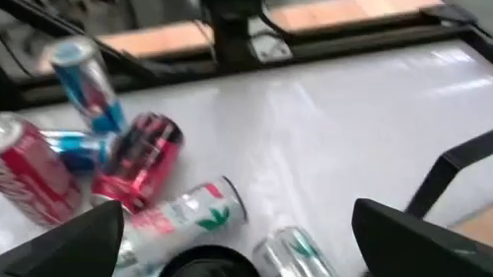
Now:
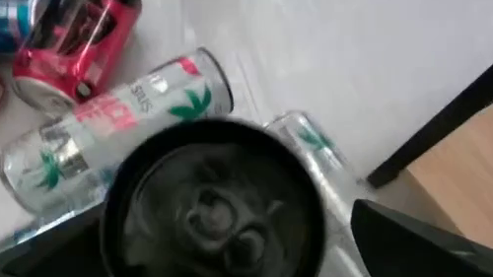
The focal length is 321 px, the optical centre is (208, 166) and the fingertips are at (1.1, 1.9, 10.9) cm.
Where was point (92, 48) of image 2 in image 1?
[146, 175]
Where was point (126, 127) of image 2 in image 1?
[166, 234]
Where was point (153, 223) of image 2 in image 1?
out of view
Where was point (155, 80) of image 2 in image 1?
[188, 200]
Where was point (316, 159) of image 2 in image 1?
[306, 266]
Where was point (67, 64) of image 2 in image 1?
[128, 186]
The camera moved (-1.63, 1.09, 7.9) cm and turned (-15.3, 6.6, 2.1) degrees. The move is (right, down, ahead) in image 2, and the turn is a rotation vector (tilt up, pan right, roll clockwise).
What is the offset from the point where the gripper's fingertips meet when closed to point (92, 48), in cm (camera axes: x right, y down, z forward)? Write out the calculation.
Match in image 1: (146, 175)
Lens distortion: small
Without the rotation = (146, 175) rotated by (15.3, -6.6, -2.1) degrees = (103, 90)
Shift in y = 90 - 48 = 42 px
Pixels from centre = 90 - 166 = -76 px
Depth = (focal length * move down - pixels from centre * move ahead) / shift = (321 * 1.09 - (-76) * 7.9) / 42 = (349.89 - (-600.4)) / 42 = 950.29 / 42 = 22.6 cm
Right of the camera = (x - centre x) * depth / focal length = (92 - 208) * 22.6 / 321 = -8.2 cm
Down from the camera = (y - centre y) * depth / focal length = (48 - 166) * 22.6 / 321 = -8.3 cm
From the fingertips = (right, down, depth) - fingertips = (-8.2, -8.3, 22.6) - (1.1, 1.9, 10.9) = (-9.3, -10.2, 11.7) cm
Between the fingers? no
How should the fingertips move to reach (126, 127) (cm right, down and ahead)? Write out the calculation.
Match in image 1: (166, 234)
Lens distortion: small
Without the rotation = (166, 234) rotated by (15.3, -6.6, -2.1) degrees = (130, 150)
Shift in y = 150 - 127 = 23 px
Pixels from centre = 150 - 166 = -16 px
Depth = (focal length * move down - pixels from centre * move ahead) / shift = (321 * 1.09 - (-16) * 7.9) / 23 = (349.89 - (-126.4)) / 23 = 476.29 / 23 = 20.7 cm
Right of the camera = (x - centre x) * depth / focal length = (126 - 208) * 20.7 / 321 = -5.3 cm
Down from the camera = (y - centre y) * depth / focal length = (127 - 166) * 20.7 / 321 = -2.5 cm
From the fingertips = (right, down, depth) - fingertips = (-5.3, -2.5, 20.7) - (1.1, 1.9, 10.9) = (-6.4, -4.4, 9.8) cm
Between the fingers? no
